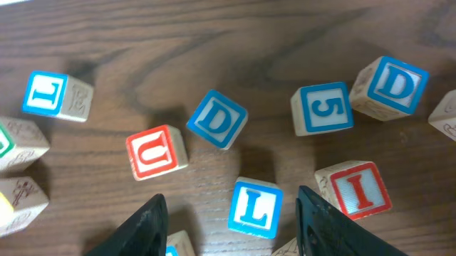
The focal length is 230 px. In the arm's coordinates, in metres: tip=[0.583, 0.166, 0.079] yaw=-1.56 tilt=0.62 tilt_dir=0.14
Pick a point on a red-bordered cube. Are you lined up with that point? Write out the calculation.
Red-bordered cube: pixel (157, 155)
Spot straight below the gripper: (232, 197)
Offset right in the image ≈ -0.050 m
Offset up in the image ≈ 0.027 m
Image right, in the arm's axes = (cos(yaw), sin(yaw)) = (cos(-1.56), sin(-1.56)) = (0.011, -1.000)
Image up, in the arm's axes = (-sin(yaw), cos(yaw)) = (1.000, 0.011)
Move = offset right · image right + offset up · image up = -0.050 · (0.011, -1.000) + 0.027 · (1.000, 0.011) = (0.026, 0.050) m
Target = tip + move = (0.583, 0.166) + (0.026, 0.050) = (0.609, 0.216) m
Distance to move = √(0.026² + 0.050²) = 0.056 m
Lined up (within 0.02 m)? 0.056 ≥ 0.02, so no
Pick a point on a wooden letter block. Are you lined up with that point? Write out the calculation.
Wooden letter block: pixel (349, 180)
Spot straight below the gripper: (232, 197)
Offset right in the image ≈ 0.070 m
Offset up in the image ≈ 0.011 m
Image right, in the arm's axes = (cos(yaw), sin(yaw)) = (cos(-1.56), sin(-1.56)) = (0.011, -1.000)
Image up, in the arm's axes = (-sin(yaw), cos(yaw)) = (1.000, 0.011)
Move = offset right · image right + offset up · image up = 0.070 · (0.011, -1.000) + 0.011 · (1.000, 0.011) = (0.012, -0.070) m
Target = tip + move = (0.583, 0.166) + (0.012, -0.070) = (0.595, 0.096) m
Distance to move = √(0.012² + (-0.070)²) = 0.071 m
Lined up (within 0.02 m)? 0.071 ≥ 0.02, so no
